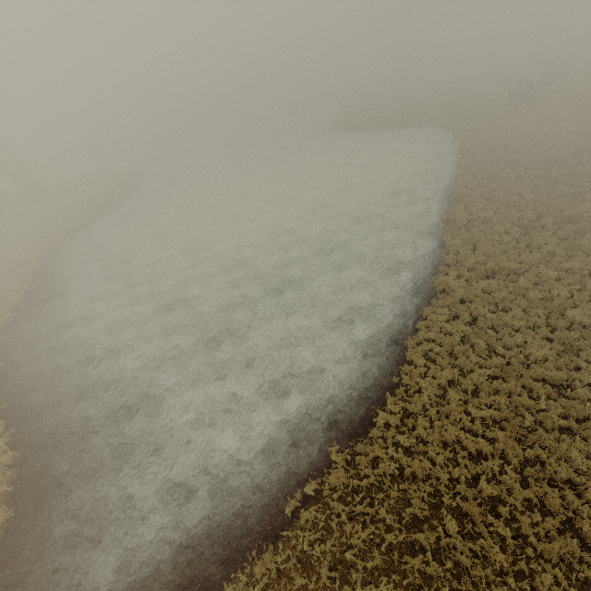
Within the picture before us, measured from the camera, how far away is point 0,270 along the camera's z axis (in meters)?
27.6

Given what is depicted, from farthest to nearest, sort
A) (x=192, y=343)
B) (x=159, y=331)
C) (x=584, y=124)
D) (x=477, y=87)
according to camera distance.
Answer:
(x=477, y=87) > (x=584, y=124) > (x=159, y=331) > (x=192, y=343)

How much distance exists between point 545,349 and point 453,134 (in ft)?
112

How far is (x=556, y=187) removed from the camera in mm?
21453

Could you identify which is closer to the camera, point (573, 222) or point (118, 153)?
point (573, 222)

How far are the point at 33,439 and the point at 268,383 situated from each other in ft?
35.5

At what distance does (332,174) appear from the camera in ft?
112

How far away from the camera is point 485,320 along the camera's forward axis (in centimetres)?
1365

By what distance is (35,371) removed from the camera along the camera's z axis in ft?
54.8

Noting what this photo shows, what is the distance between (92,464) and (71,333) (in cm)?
1020

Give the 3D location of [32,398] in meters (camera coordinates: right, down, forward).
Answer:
(-13.51, 5.29, 15.20)

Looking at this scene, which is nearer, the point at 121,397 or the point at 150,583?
the point at 150,583

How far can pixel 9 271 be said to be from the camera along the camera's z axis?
26188 millimetres

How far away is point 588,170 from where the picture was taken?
73.6ft

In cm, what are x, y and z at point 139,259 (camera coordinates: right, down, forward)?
(-1335, -305, 2536)

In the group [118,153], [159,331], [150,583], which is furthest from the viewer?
[118,153]

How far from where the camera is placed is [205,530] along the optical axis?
31.7 feet

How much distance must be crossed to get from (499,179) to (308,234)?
625 inches

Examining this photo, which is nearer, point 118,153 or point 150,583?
point 150,583

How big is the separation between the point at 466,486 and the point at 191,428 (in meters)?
10.3

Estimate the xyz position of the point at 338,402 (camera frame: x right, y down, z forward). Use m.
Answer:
(1.78, 4.43, 12.27)
